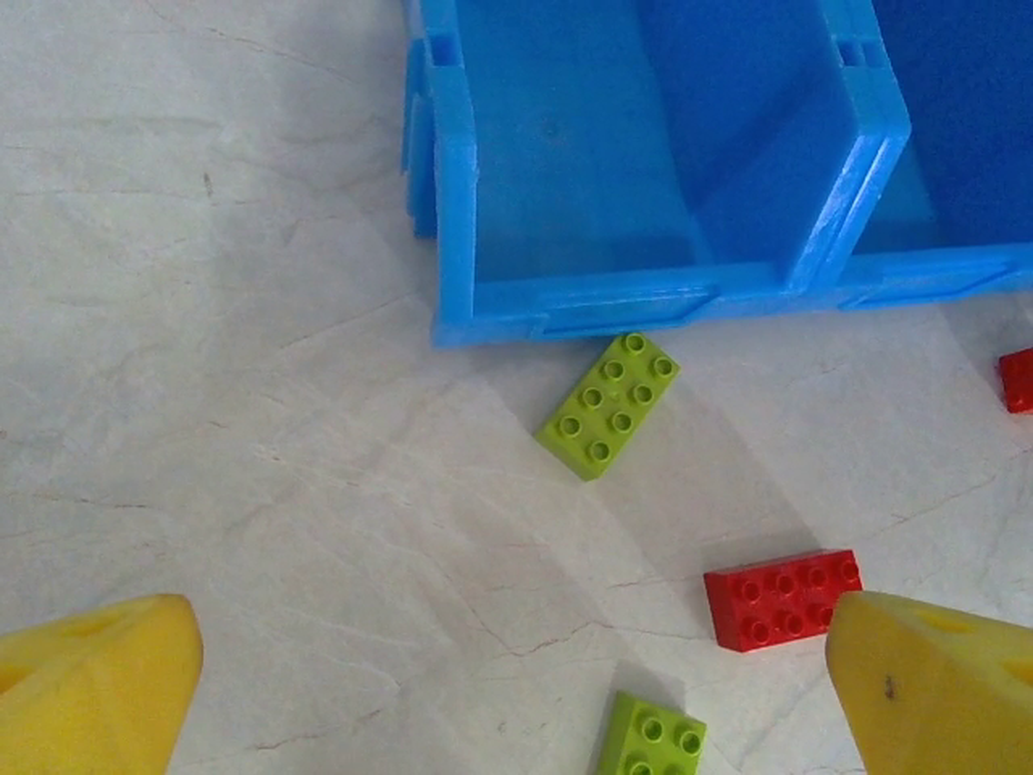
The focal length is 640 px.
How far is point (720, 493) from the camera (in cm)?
29.0
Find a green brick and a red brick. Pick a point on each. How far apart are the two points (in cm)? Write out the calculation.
Green brick: pixel (607, 406), depth ≈ 27.0 cm
Red brick: pixel (782, 598), depth ≈ 26.4 cm
Offset across the image ≈ 10.8 cm
Depth offset = 27.0 - 26.4 = 0.6 cm
Total distance = √(offset across the image² + depth offset²) = √(10.8² + 0.6²) = 10.8 cm
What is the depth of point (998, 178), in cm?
31.8
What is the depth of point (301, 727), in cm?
23.6
